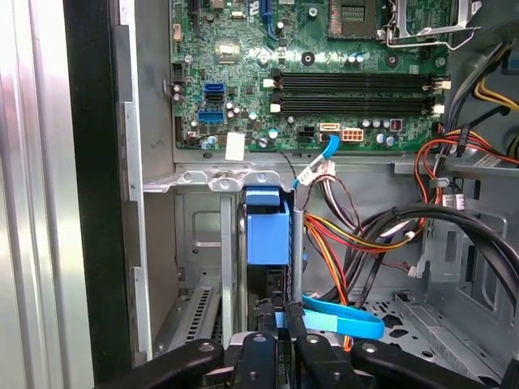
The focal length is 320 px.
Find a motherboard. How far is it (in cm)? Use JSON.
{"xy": [285, 73], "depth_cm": 28.3}
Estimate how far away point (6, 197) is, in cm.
31.7
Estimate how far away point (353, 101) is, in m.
0.287
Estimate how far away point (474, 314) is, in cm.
25.3
